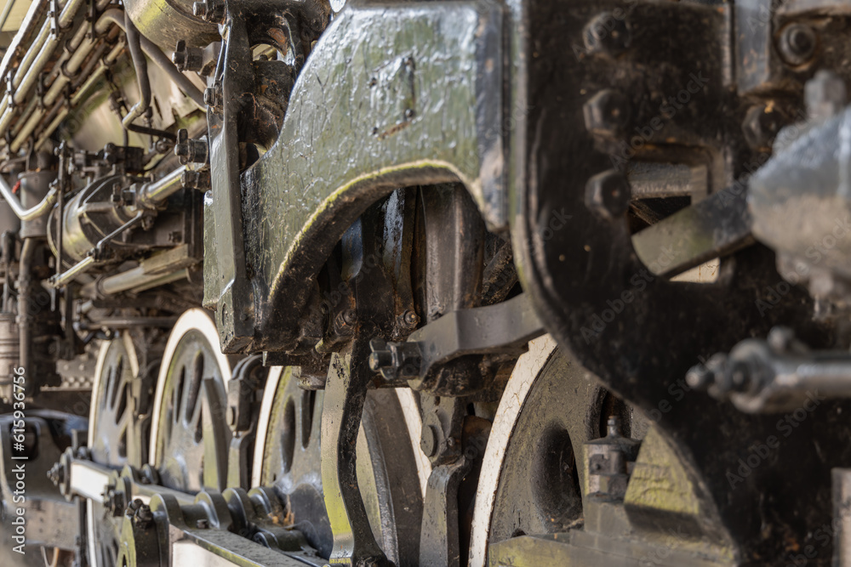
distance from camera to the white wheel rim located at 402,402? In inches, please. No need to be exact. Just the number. 191
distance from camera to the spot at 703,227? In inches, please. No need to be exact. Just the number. 136
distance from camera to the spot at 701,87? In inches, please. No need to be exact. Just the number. 136
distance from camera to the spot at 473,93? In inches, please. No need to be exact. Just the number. 135
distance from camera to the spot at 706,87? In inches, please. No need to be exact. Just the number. 137
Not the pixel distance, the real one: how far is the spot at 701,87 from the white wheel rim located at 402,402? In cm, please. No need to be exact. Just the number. 186
